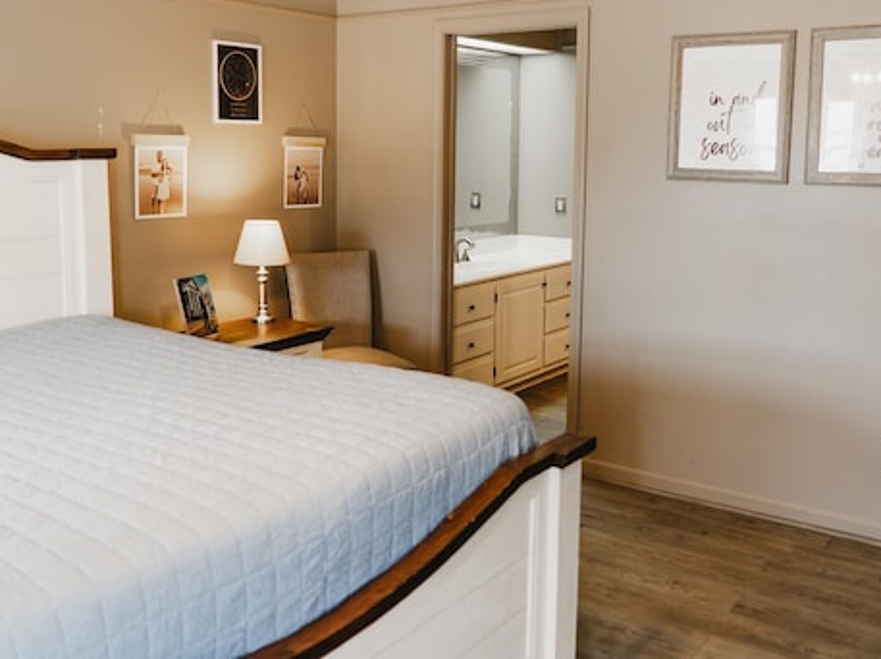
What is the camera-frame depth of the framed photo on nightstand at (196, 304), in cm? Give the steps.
Edge pixels: (189, 275), (204, 336)
Real size parallel to the image plane ≈ 25.9 cm
Size in pixels = √((204 - 189)² + (336 - 275)²) = 63 px
Focal length ≈ 940 px
Depth = focal length · real size / size in pixels = 940 · 25.9 / 63 = 386.4 cm
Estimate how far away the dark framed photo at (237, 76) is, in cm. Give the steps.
Edge pixels: (235, 42), (236, 123)
Real size parallel to the image plane ≈ 36.2 cm
Size in pixels = √((236 - 235)² + (123 - 42)²) = 81 px
Depth = focal length · real size / size in pixels = 940 · 36.2 / 81 = 420.1 cm
